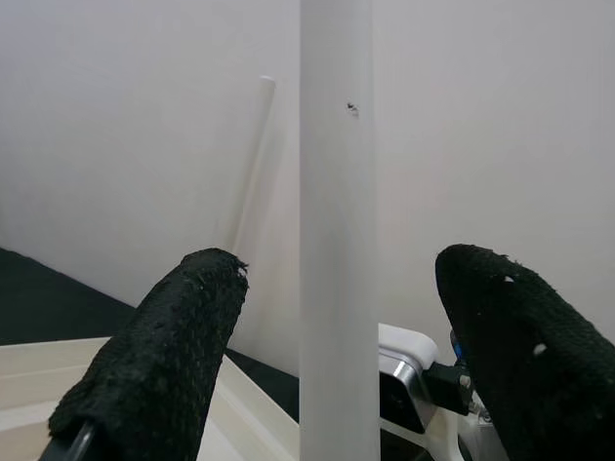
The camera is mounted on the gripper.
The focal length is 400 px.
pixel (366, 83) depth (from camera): 4 inches
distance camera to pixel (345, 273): 4 inches
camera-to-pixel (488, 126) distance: 21 inches
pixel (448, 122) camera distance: 21 inches
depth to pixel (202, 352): 3 inches
